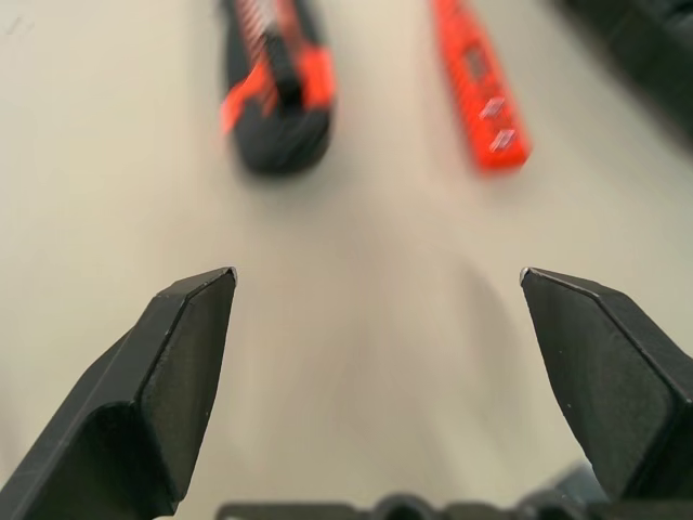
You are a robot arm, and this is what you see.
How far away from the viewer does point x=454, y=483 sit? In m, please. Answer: 0.11m
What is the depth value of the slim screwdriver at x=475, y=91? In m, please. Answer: 0.15m
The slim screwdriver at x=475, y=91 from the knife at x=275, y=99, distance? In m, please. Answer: 0.07m
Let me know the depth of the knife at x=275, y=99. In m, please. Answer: 0.14m
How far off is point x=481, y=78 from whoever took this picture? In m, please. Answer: 0.15m
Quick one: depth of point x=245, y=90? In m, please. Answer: 0.14m
